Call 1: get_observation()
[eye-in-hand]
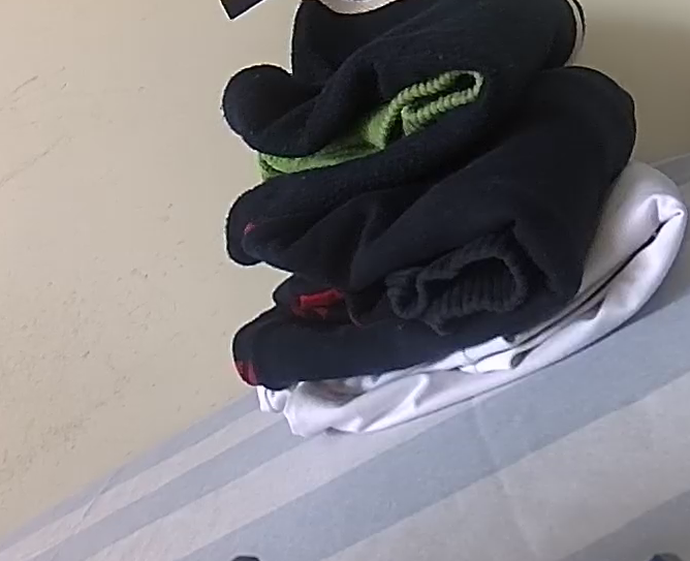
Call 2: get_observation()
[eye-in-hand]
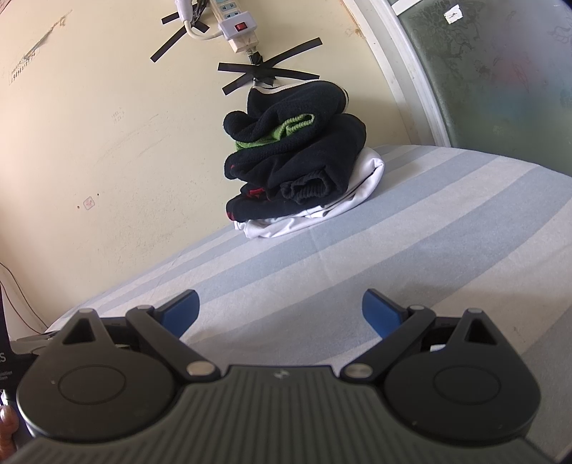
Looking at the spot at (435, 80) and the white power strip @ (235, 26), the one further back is the spot at (435, 80).
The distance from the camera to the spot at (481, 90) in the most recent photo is 37.6 cm.
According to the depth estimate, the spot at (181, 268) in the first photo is 48.8 cm from the camera.
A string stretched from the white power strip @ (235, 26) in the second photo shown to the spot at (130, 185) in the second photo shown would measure 36.6 cm.
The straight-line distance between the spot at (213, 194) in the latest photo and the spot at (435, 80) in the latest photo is 51.0 cm.
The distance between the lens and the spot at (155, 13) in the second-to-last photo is 46.1 cm.
